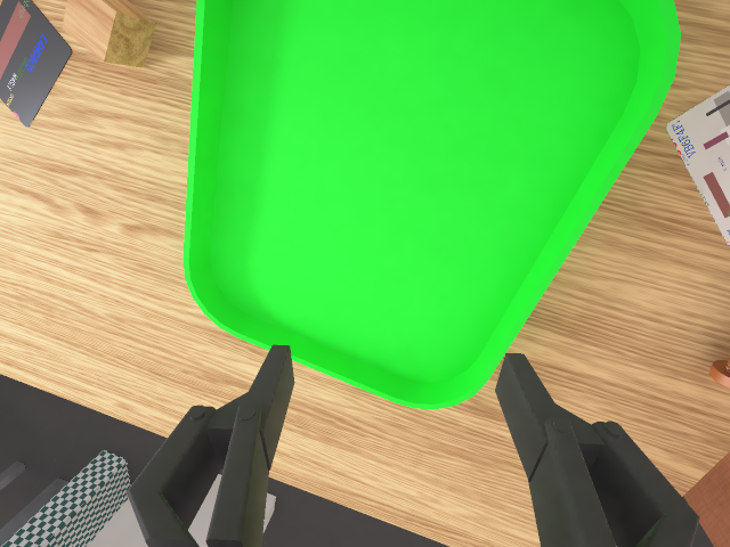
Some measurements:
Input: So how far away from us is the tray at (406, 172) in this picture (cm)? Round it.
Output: 22
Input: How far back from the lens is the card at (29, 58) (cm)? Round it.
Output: 26
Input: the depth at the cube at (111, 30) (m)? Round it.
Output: 0.20
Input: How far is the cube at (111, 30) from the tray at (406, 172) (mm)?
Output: 193
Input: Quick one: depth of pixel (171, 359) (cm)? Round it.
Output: 36
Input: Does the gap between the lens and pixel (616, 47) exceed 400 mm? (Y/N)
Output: N
